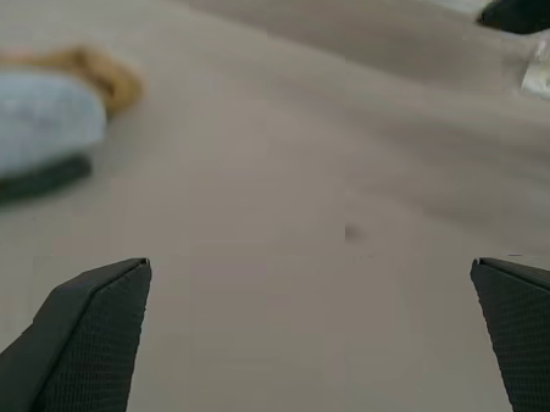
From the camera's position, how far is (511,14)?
249mm

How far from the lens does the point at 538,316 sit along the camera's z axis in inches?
3.11

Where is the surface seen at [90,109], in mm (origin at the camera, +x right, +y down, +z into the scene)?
(-87, -46, 227)

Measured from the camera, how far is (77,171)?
223mm

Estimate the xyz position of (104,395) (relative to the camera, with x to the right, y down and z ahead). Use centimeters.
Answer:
(-2.7, 3.0, 7.2)

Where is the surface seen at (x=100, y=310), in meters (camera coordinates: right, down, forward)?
(-0.028, 0.017, 0.074)

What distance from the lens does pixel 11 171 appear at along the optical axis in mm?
199

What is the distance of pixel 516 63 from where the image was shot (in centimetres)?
46.8

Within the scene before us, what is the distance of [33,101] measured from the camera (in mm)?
222

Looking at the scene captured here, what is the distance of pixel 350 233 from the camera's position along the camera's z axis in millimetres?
217

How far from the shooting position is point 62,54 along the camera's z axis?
0.287 m

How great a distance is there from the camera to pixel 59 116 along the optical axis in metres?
0.223

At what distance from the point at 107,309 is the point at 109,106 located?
222mm
